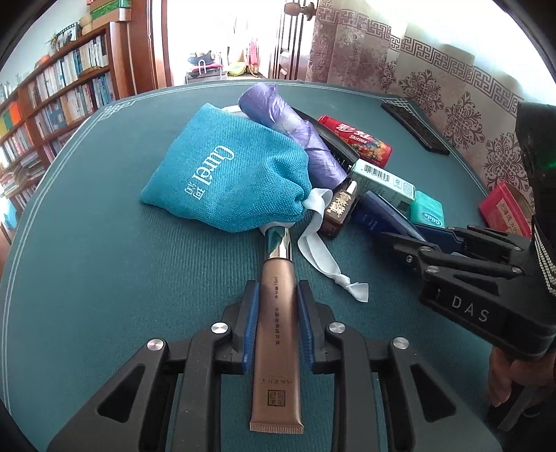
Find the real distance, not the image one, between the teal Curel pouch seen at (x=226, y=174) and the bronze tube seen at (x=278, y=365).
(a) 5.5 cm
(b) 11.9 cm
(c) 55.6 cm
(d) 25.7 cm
b
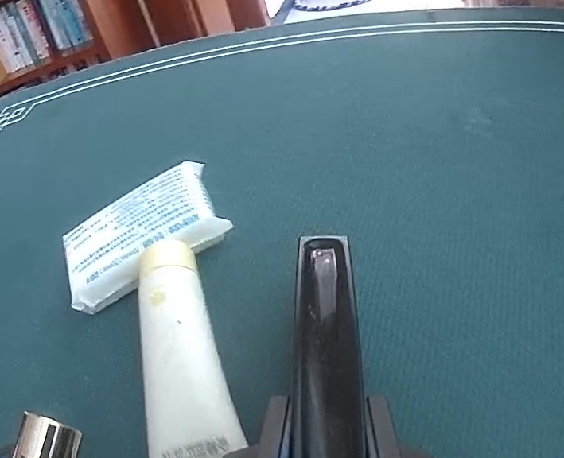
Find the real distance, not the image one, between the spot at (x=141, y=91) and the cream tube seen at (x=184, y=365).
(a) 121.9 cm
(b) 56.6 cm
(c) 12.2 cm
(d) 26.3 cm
d
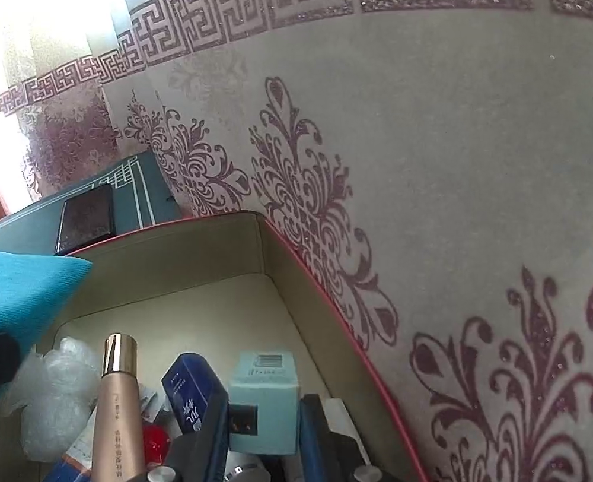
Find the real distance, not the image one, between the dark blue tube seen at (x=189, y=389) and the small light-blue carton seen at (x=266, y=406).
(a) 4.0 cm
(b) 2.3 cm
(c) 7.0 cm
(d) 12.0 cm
c
